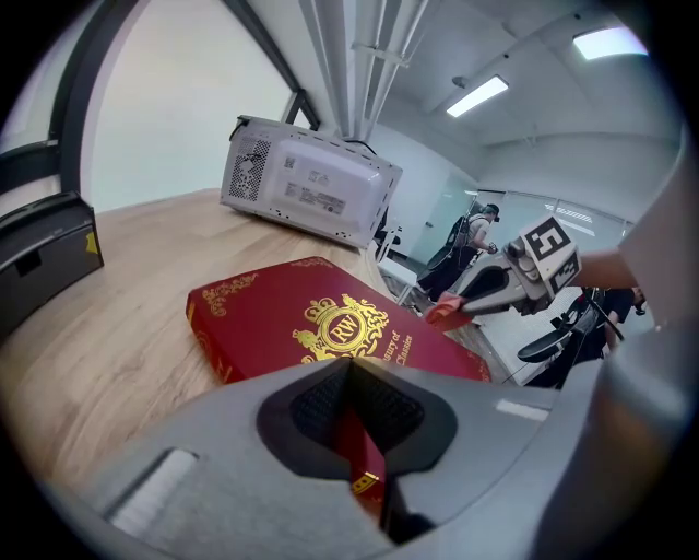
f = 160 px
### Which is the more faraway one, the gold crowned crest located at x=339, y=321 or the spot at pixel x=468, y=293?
The spot at pixel x=468, y=293 is the more distant one.

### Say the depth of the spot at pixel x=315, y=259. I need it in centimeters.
Its depth is about 22.4 centimeters.

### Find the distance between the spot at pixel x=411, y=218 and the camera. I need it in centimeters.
344.7 centimeters from the camera.

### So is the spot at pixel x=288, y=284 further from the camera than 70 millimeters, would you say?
yes

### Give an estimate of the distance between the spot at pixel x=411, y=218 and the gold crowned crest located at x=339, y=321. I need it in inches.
Approximately 151.5 inches.

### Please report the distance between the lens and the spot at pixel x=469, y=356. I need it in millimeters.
Depth: 163 millimeters.

